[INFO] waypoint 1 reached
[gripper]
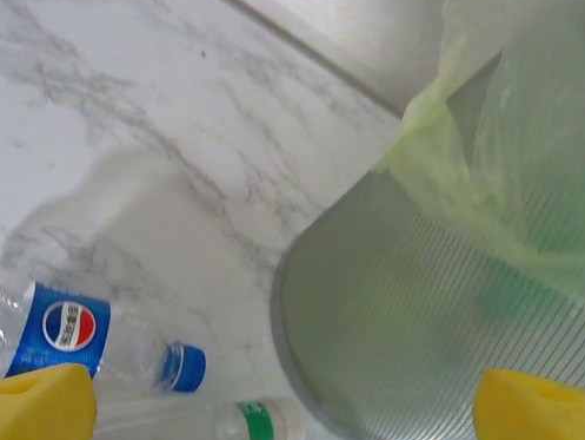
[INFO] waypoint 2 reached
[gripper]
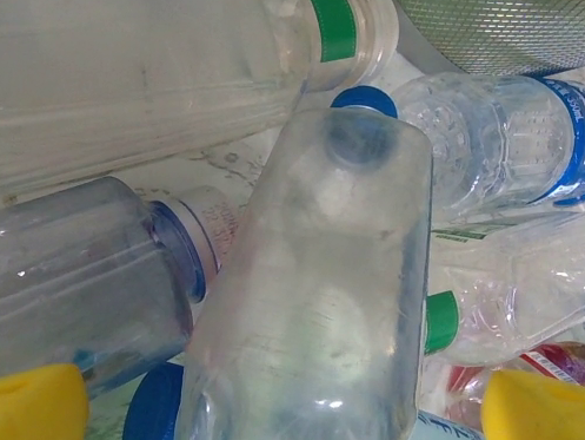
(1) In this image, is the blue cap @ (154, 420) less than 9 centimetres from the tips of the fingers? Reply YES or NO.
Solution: YES
